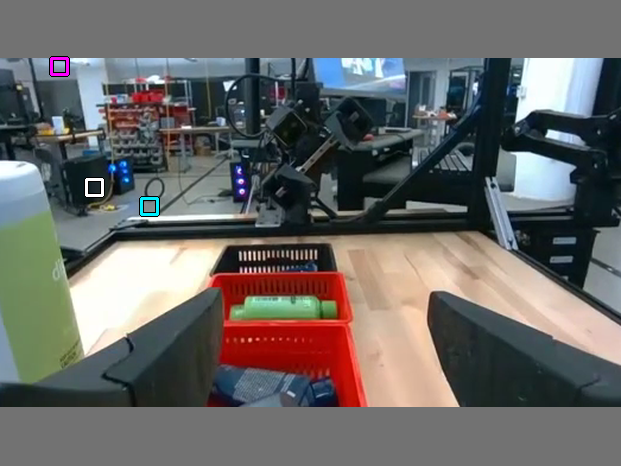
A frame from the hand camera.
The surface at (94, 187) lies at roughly 3.30 m from the camera.
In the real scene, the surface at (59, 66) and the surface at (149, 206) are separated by 1.61 m, point to point.
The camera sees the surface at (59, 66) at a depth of 3.33 m.
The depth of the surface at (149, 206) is 3.05 m.
